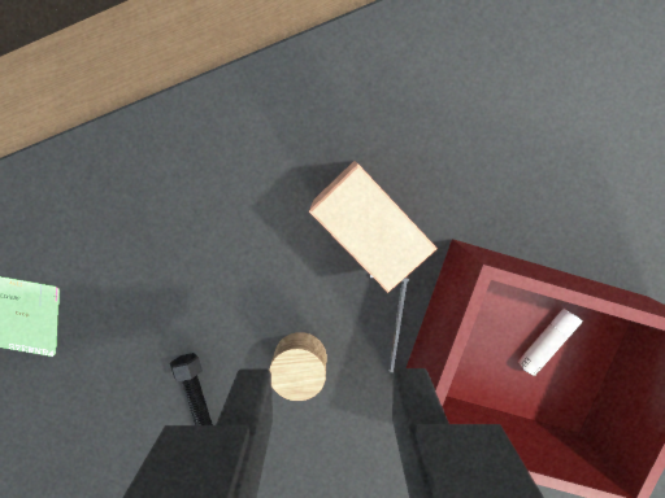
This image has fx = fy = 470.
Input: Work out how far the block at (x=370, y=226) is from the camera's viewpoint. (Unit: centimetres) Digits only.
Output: 26.2
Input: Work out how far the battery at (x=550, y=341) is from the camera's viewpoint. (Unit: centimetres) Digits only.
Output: 32.1
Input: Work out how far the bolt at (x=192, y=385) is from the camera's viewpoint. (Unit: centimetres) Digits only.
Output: 33.4
